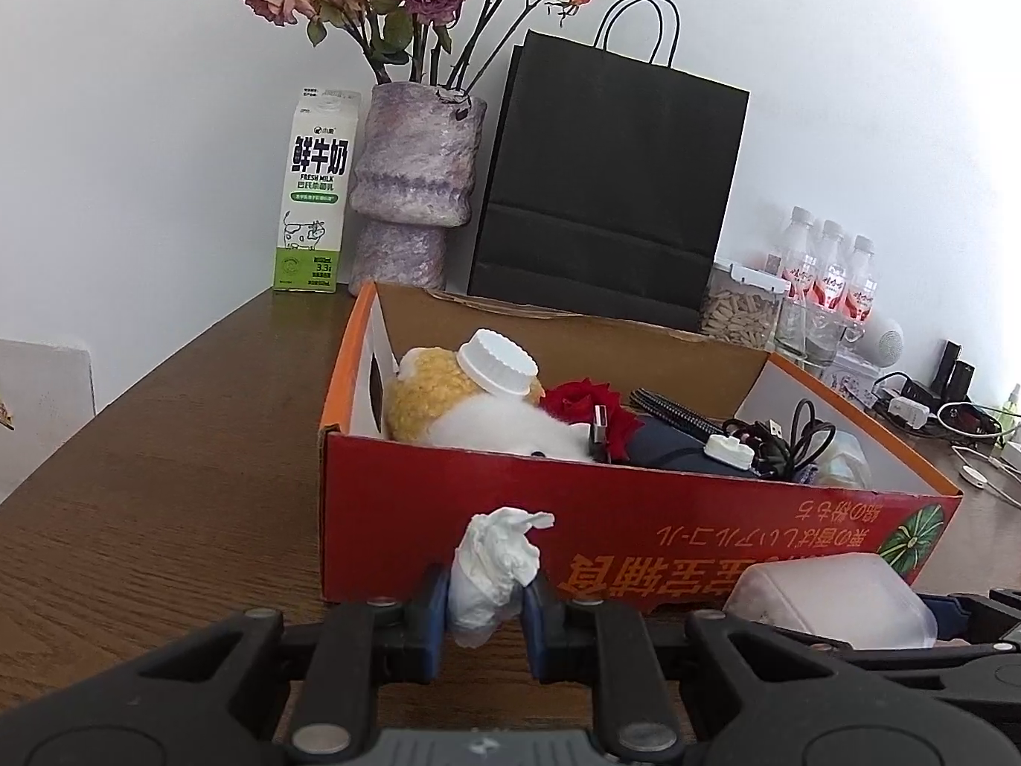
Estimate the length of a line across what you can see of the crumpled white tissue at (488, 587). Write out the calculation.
Real size ~ 3.7 cm
Edge pixels: (470, 647), (513, 507)
Apparent size = sqrt((513 - 470)**2 + (647 - 507)**2) = 146 px
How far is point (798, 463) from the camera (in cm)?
28.5
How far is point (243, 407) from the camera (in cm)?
32.3
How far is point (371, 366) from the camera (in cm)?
26.9
